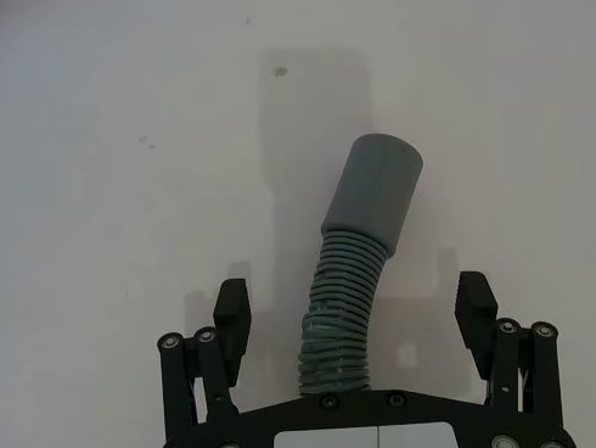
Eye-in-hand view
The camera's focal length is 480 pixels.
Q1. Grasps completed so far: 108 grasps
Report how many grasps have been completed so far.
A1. 108 grasps have been completed so far.

Q2. What distance separates point (139, 286) from the camera in m?
A2. About 0.200m

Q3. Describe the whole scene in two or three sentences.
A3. A black two-fingered gripper reaches in from the bottom of the view with its jaws open. Between and beyond the jaws is a grey-green ribbed hose with a smooth cylindrical end. The background is a plain, pale surface with soft shadows and a few small marks.

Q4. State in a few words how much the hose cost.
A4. Can't tell from the photo.

Q5. Would you say the white table near (91, 192) sits under 0.5m away from the camera?
A5. Yep

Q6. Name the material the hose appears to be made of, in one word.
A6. Plastic

